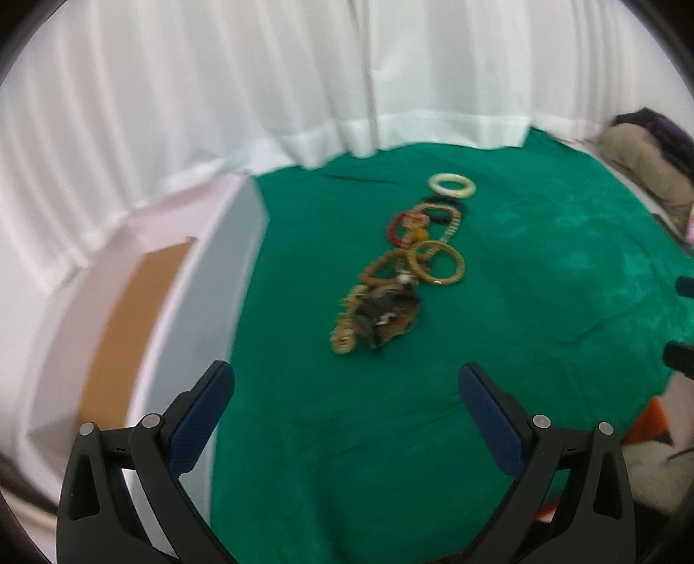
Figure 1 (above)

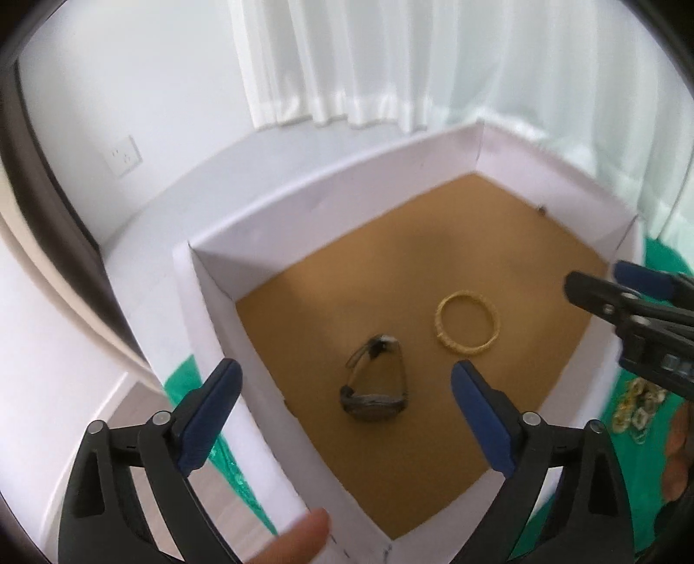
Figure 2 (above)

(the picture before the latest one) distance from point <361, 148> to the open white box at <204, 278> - 47 centimetres
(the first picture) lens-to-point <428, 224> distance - 37 centimetres
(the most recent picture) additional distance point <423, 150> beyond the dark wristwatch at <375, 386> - 10 centimetres
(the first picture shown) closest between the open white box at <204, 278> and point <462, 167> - the open white box at <204, 278>
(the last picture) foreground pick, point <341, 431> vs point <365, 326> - point <341, 431>
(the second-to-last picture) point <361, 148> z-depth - 56 centimetres
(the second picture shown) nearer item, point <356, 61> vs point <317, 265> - point <317, 265>
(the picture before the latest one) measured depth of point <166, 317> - 19 centimetres
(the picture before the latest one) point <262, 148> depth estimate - 56 centimetres
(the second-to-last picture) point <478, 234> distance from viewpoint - 34 centimetres
